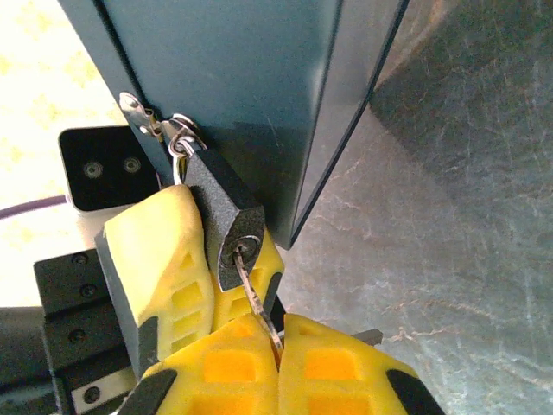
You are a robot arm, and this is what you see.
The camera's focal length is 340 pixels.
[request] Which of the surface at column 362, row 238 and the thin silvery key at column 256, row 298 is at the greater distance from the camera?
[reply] It's the surface at column 362, row 238.
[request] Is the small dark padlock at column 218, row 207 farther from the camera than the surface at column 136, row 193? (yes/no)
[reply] No
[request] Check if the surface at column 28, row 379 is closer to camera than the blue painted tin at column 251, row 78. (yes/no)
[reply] No
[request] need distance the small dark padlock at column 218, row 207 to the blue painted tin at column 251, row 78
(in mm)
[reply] My estimate is 33 mm.
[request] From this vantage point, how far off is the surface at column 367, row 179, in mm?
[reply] Depth: 238 mm.
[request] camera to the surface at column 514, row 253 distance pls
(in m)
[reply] Estimated at 0.135 m.
